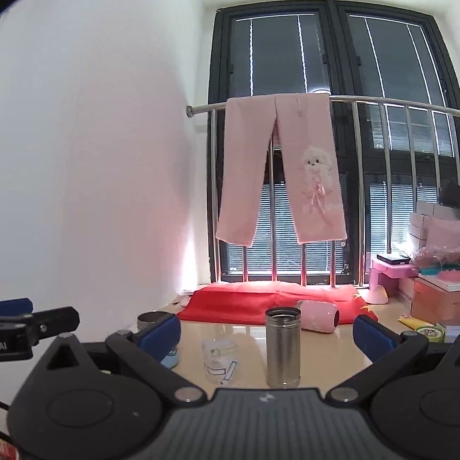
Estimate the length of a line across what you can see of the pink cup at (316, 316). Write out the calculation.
Real size ≈ 8.0 cm
Edge pixels: (315, 331), (319, 301)
Size in the image = √((319 - 315)² + (331 - 301)²) = 30 px
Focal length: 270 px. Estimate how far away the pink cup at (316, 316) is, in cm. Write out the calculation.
Distance from the camera = focal length × real size / size in the image = 270 × 8.0 / 30 = 72.0 cm
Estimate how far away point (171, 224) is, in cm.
101.9
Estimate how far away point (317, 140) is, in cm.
101.2
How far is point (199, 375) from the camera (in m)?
0.486
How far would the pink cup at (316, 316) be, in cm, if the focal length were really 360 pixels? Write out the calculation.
Distance from the camera = focal length × real size / size in the image = 360 × 8.0 / 30 = 96.0 cm
